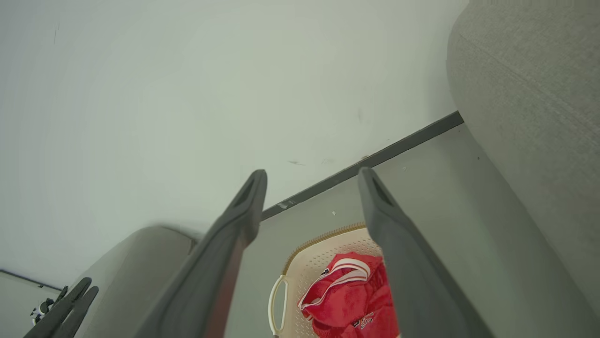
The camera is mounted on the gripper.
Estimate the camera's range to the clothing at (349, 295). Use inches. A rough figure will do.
18
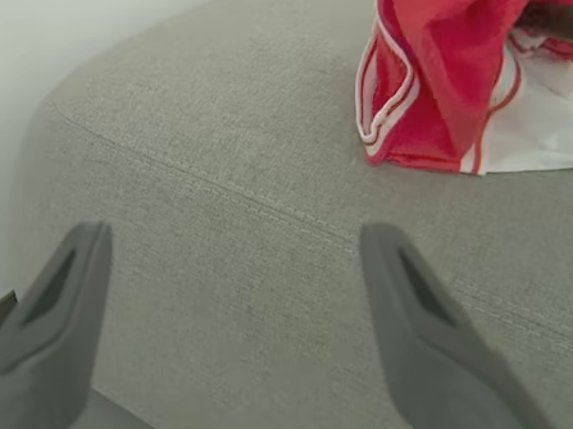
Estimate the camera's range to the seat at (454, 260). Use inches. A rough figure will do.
13
